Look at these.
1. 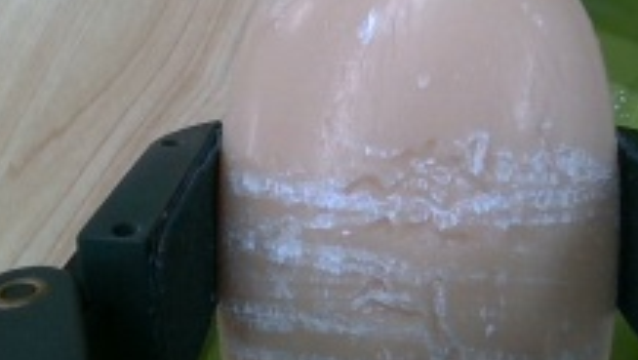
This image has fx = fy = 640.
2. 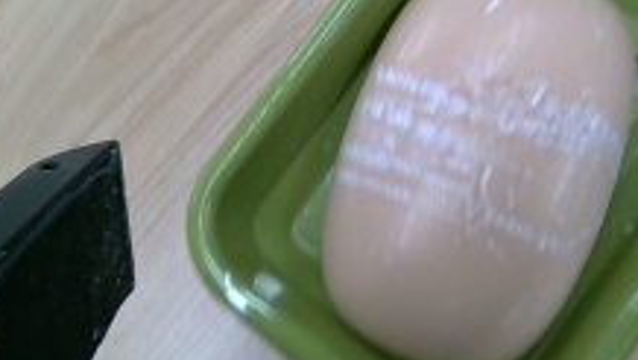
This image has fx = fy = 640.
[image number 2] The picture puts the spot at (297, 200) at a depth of 15.9 cm.
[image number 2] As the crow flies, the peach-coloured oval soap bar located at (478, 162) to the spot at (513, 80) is 1.8 cm.
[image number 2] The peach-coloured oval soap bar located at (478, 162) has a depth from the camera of 12.5 cm.
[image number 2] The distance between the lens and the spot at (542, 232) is 12.4 cm.
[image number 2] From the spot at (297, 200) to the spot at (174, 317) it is 4.9 cm.
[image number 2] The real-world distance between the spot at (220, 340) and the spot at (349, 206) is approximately 6.2 cm.
